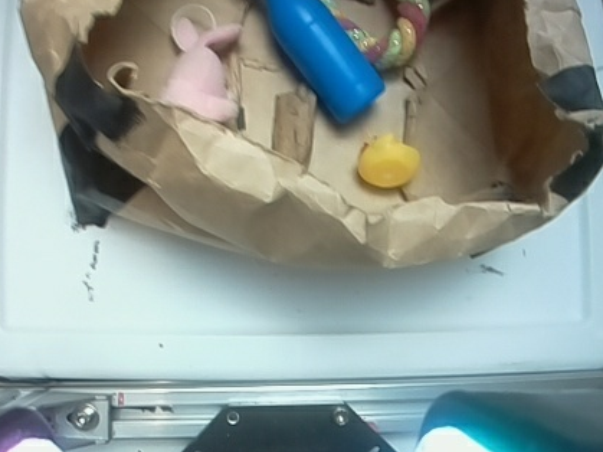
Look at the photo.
How much is the distance from the spot at column 196, row 137 to the bottle at column 311, row 32, in cm?
=> Going straight from the spot at column 196, row 137 to the bottle at column 311, row 32 covers 12.8 centimetres.
Between the spot at column 196, row 137 and the spot at column 261, row 65, what's closest to the camera?
=> Measured from the camera, the closer of the spot at column 196, row 137 and the spot at column 261, row 65 is the spot at column 196, row 137.
Report the depth value at the chip at column 295, row 124. (Unit: cm)
=> The chip at column 295, row 124 appears at a camera distance of 28.6 centimetres.
Say which is more distant from the camera: the spot at column 397, row 220 or the bottle at column 311, row 32.
=> Seen from the camera, of the spot at column 397, row 220 and the bottle at column 311, row 32 the further one is the bottle at column 311, row 32.
What depth does the camera see the spot at column 420, row 159 at, in cm?
=> Judging by eye, the spot at column 420, row 159 is 29.7 centimetres from the camera.
In the actual world, the chip at column 295, row 124 is how far from the spot at column 420, row 159, in cm?
=> Taking depth into account, the chip at column 295, row 124 and the spot at column 420, row 159 are 7.7 centimetres apart.
what is distance of the spot at column 494, row 55 to the camera
(Unit: cm)
=> The distance between the camera and the spot at column 494, row 55 comes out to 30.3 centimetres.
